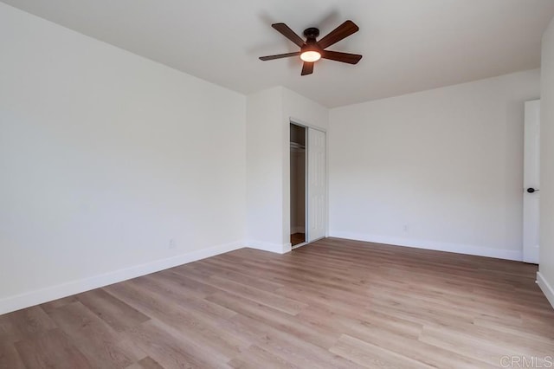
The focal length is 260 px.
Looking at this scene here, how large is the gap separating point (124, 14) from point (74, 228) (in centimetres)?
210

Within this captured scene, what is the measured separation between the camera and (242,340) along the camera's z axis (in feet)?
5.97

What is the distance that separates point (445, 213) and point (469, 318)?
8.03 feet

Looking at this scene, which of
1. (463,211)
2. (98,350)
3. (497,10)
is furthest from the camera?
(463,211)

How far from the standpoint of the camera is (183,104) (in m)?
3.57

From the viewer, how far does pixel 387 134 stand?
4.70 metres

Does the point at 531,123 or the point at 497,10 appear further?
the point at 531,123

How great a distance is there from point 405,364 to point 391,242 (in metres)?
3.32

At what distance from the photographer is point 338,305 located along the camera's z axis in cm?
233

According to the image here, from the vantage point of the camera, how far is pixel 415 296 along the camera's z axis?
2.50 m

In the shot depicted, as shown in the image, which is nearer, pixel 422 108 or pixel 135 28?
pixel 135 28

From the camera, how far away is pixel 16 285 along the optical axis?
2.27 meters

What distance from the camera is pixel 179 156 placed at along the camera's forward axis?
353cm

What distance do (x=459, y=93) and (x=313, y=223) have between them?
3.15 metres

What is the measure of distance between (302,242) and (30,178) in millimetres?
3887

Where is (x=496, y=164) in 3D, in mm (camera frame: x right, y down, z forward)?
(3194, -296, 3779)

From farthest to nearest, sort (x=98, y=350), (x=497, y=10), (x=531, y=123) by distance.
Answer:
(x=531, y=123) > (x=497, y=10) > (x=98, y=350)

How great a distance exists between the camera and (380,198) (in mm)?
4777

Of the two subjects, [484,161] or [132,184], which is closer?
[132,184]

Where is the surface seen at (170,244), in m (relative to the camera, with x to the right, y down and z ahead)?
(-1.41, 0.79, 3.43)

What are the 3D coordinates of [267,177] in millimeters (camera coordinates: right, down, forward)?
(-163, -120, 4250)

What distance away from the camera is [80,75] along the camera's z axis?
264cm

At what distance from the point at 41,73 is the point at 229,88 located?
232 centimetres
